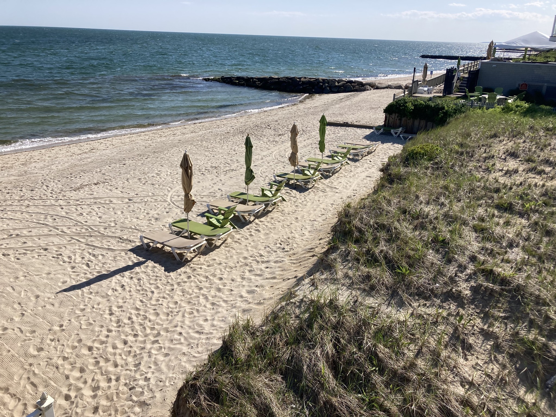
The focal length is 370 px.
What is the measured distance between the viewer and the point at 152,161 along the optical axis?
45.3ft

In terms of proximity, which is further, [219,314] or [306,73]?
[306,73]

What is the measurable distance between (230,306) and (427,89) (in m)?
19.5

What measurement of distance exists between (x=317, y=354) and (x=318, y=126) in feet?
54.5

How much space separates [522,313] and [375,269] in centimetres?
196

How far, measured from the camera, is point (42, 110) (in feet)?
75.8

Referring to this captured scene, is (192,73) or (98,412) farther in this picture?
(192,73)

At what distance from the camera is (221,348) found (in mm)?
4871

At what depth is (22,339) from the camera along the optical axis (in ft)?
18.0

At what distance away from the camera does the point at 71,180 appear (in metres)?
11.8

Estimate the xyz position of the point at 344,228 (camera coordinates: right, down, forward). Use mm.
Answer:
(1281, 377, 7117)

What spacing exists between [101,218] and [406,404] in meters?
8.03

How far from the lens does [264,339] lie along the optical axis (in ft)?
15.6

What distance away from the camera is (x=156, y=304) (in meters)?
6.29

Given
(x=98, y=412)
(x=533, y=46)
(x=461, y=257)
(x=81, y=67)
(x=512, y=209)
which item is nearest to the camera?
(x=98, y=412)

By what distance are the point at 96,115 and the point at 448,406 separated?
2434 centimetres

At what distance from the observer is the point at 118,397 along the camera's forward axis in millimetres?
4633

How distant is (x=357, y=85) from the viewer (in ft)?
126

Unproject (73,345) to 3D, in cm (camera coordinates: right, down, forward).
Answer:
(-297, 199, 540)

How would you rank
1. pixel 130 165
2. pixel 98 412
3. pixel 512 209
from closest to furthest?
pixel 98 412, pixel 512 209, pixel 130 165

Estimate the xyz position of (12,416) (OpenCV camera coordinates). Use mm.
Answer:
(-3125, 2445, 4375)

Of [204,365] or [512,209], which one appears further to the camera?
[512,209]

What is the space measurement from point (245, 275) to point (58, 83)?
112ft
